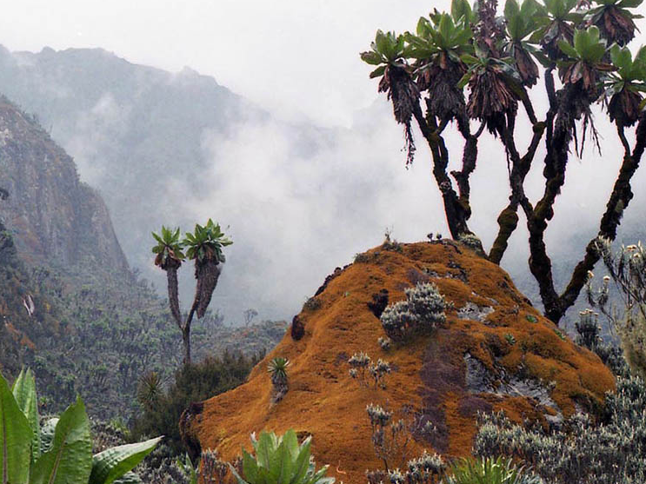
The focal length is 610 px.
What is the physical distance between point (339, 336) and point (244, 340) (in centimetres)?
6191

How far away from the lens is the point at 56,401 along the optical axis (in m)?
54.3

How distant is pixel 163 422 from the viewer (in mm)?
24249

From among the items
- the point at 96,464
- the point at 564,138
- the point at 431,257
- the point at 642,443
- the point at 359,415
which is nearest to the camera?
the point at 96,464

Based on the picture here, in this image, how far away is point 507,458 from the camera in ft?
29.0

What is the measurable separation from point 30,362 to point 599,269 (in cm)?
5190

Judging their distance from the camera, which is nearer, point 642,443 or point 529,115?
point 642,443

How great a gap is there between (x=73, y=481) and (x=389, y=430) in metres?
9.86

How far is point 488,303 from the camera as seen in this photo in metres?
15.2

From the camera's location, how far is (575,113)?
19.0 m

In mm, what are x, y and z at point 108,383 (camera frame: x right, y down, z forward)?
(-23763, 15659, 66083)

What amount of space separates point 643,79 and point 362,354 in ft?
36.9

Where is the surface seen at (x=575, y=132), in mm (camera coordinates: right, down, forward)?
(7690, -3393, 19529)

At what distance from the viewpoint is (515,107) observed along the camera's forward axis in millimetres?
19858

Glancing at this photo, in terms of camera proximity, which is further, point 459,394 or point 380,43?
point 380,43

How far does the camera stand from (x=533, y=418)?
38.1 ft

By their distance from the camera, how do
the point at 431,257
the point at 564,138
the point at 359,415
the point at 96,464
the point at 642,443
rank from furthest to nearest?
1. the point at 564,138
2. the point at 431,257
3. the point at 359,415
4. the point at 642,443
5. the point at 96,464

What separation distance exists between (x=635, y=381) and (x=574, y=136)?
9.67 m

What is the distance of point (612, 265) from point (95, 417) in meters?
41.8

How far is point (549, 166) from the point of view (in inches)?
799

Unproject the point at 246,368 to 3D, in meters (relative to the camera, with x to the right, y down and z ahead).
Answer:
(-3.64, 5.95, 28.72)

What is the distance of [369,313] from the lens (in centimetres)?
1485

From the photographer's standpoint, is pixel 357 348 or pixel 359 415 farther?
pixel 357 348
